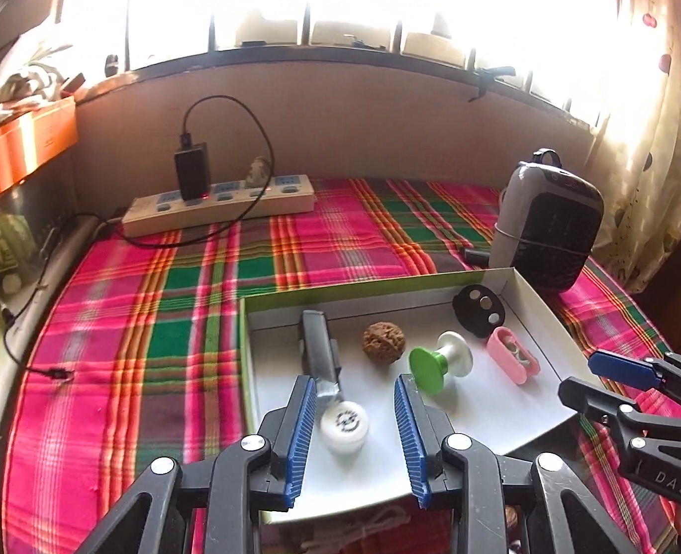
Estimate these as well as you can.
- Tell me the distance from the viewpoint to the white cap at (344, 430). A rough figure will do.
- 15 cm
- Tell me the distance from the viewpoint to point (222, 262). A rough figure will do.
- 29 cm
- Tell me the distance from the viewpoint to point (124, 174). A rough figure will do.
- 38 cm
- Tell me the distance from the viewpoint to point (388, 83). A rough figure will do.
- 40 cm
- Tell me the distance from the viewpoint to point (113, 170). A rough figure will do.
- 36 cm
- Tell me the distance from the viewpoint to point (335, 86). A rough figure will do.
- 40 cm
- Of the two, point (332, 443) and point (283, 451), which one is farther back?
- point (332, 443)
